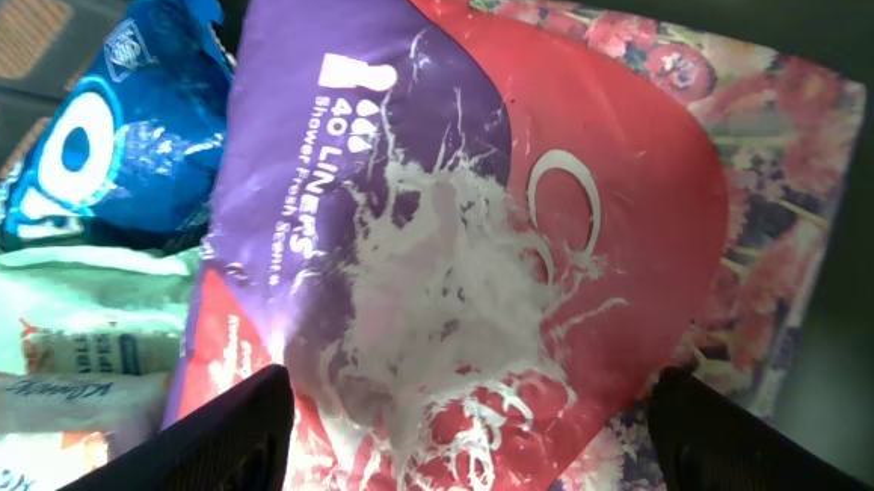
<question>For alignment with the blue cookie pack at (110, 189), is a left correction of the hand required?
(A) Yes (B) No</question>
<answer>A</answer>
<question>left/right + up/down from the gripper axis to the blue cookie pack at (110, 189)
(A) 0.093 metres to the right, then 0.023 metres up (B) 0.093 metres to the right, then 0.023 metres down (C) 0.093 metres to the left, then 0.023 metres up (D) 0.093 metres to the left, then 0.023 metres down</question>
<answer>C</answer>
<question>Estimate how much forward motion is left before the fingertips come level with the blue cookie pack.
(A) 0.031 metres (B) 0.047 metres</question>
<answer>B</answer>
